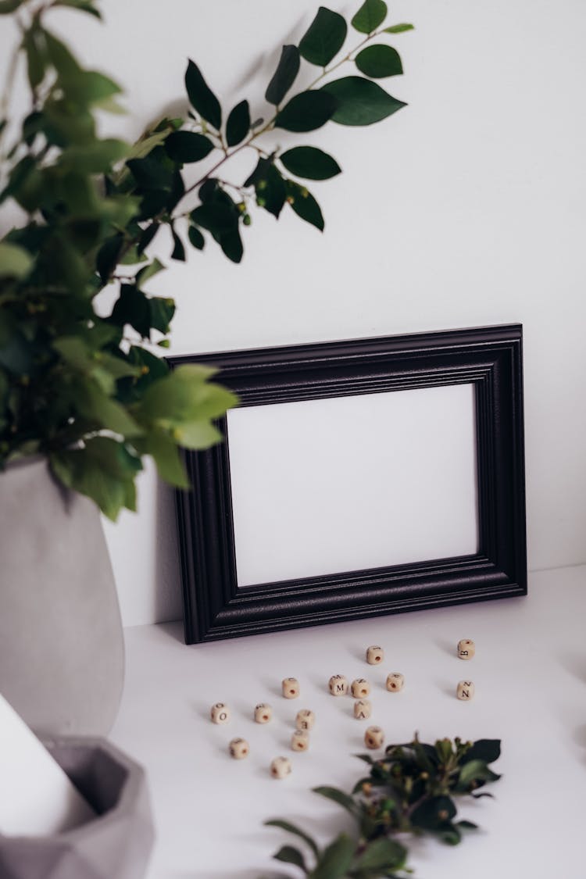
How far off is the blank white frame insert at (353, 483) from the spot at pixel (484, 512)? A rough figure will do.
=> 90 millimeters
Depth-wise, how much farther is the blank white frame insert at (353, 483) than the green leaf at (185, 398)? A rough figure will do.
=> 266 millimeters
How far off is the black picture frame from whoever took this picture? A rough figure will do.
=> 898 millimeters
Camera distance of the spot at pixel (346, 604)? A rough figure will do.
=> 895 millimeters
